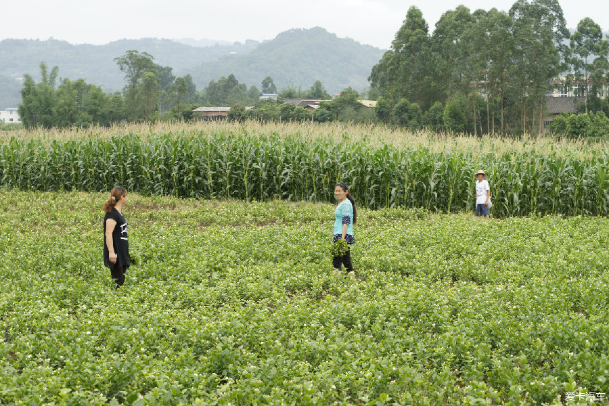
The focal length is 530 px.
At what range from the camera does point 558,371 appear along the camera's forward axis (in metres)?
5.19

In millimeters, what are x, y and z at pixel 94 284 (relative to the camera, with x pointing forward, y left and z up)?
(8039, 3173, -1232)

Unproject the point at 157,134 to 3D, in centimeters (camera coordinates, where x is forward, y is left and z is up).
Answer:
(1906, 527, 244)

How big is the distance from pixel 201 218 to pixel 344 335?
319 inches

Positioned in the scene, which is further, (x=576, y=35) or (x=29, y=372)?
(x=576, y=35)

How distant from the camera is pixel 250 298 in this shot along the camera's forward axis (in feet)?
25.0

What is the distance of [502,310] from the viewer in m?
6.72

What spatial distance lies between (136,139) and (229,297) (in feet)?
40.8

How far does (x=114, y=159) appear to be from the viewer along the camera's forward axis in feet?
59.6

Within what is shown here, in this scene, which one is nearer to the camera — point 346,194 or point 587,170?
point 346,194

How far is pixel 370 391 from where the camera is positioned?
4910 mm

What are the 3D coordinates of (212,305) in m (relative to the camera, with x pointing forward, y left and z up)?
(7.26, 1.25, -1.40)

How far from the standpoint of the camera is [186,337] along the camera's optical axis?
19.6ft

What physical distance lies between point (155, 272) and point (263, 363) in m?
3.98

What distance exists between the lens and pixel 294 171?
16.6 metres

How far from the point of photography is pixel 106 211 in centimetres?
760

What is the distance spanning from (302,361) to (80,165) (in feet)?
49.4

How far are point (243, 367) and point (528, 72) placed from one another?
61833 mm

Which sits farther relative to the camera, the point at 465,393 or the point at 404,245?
the point at 404,245

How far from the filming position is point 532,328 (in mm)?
6086

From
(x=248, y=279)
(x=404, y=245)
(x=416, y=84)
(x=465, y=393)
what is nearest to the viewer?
(x=465, y=393)

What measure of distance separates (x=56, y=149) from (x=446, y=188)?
13363 mm

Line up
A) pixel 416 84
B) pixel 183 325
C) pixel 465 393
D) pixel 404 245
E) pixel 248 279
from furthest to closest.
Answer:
pixel 416 84, pixel 404 245, pixel 248 279, pixel 183 325, pixel 465 393
